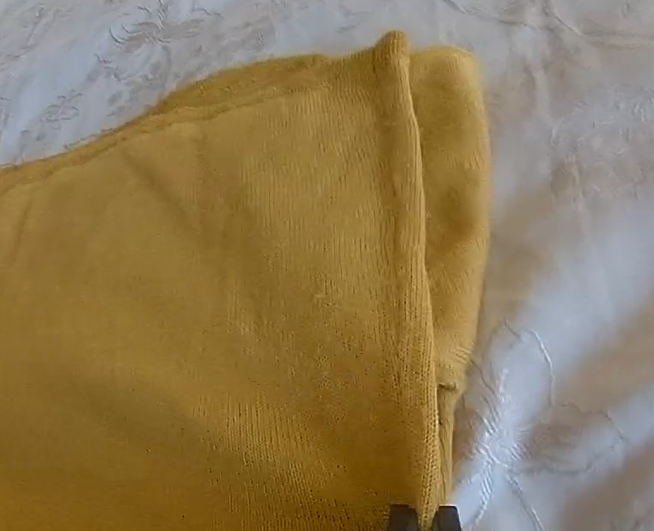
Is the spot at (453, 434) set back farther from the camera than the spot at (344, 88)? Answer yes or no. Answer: No
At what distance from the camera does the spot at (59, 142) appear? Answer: Around 33.0 cm.
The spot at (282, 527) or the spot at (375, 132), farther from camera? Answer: The spot at (375, 132), it's more distant.
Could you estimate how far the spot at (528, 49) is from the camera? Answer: 25.0 cm from the camera.
